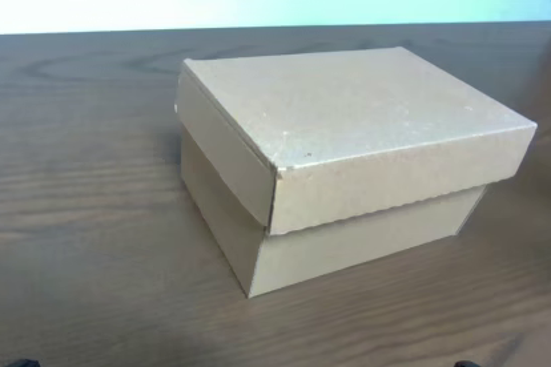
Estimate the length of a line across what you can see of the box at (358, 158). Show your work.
Physical size ≈ 15.8 cm
Edge pixels: (352, 52), (364, 261)
Apparent size = √((364 - 352)² + (261 - 52)²) = 209 px
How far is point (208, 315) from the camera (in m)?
0.267
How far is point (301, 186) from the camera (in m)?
0.215
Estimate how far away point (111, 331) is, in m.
0.251
